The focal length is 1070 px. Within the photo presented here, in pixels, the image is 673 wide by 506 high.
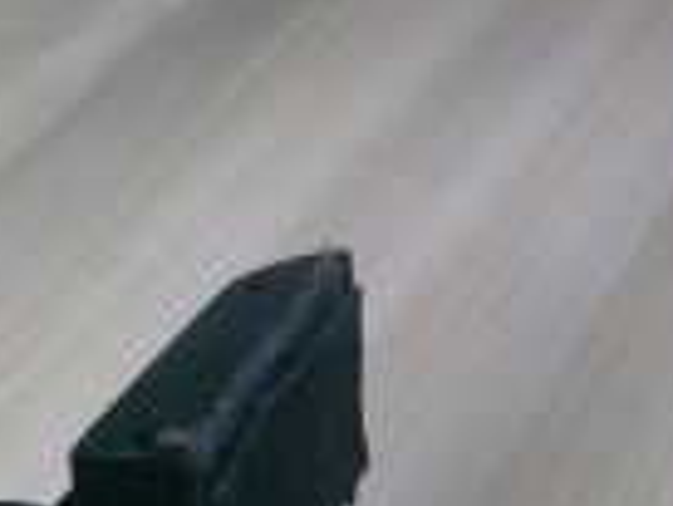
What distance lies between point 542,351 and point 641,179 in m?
0.04

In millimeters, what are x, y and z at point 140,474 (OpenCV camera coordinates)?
(-12, 14, 71)

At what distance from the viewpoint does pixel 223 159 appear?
219 mm

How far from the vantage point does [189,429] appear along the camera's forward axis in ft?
0.24

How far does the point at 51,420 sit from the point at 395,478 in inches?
2.27

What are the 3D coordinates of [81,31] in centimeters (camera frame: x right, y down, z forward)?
(-5.3, -4.8, 25.2)

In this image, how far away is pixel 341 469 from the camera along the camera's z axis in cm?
9.4

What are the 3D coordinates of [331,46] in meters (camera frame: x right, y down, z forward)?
(0.000, -0.045, 0.237)

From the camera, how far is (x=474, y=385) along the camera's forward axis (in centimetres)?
17.6

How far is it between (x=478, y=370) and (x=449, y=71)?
2.97 inches

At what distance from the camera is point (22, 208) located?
0.719 feet

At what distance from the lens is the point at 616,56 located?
221 mm

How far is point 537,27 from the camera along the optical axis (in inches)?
9.08

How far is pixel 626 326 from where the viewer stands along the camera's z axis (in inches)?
6.99

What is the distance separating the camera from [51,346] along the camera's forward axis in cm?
19.8
